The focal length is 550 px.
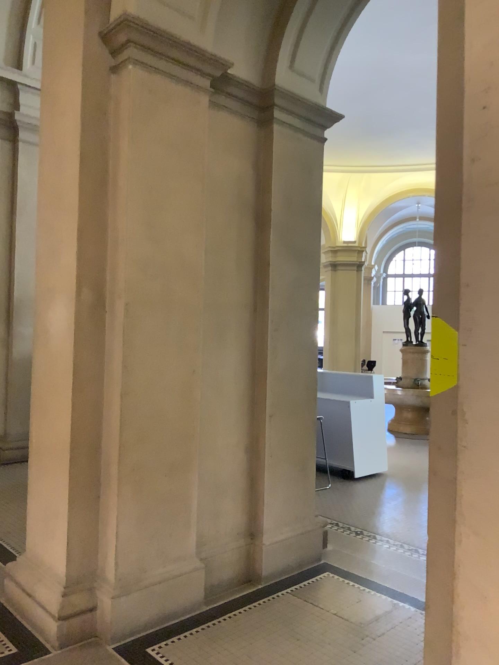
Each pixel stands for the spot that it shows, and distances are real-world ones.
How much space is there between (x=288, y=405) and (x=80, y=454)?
4.70ft

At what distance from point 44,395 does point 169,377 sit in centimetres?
68

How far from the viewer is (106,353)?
118 inches

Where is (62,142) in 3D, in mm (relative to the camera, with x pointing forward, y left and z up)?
(3105, 1043, 1023)

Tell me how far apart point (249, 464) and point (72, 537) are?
47.2 inches

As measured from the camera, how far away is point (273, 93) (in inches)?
146

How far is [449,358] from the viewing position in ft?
5.10

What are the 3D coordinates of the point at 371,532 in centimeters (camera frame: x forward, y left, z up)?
(447, -99, -167)

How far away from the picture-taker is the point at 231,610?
3.21 m

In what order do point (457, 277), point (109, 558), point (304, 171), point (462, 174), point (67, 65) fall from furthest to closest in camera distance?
1. point (304, 171)
2. point (67, 65)
3. point (109, 558)
4. point (457, 277)
5. point (462, 174)

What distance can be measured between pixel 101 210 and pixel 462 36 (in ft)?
6.83

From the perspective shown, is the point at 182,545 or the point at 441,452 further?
the point at 182,545

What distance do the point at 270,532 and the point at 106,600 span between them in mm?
1215

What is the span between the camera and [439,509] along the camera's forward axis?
1433 mm

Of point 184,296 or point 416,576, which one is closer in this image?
point 184,296

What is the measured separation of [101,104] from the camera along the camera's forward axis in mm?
2969

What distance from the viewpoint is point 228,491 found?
11.6ft

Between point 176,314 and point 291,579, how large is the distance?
1.92 m

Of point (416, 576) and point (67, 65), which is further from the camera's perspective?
point (416, 576)

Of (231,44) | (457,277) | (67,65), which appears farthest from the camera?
(231,44)

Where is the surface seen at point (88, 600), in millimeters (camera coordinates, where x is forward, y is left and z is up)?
(2875, 831, -1428)

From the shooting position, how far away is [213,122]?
3432 mm

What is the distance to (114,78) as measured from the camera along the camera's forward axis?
9.59 ft
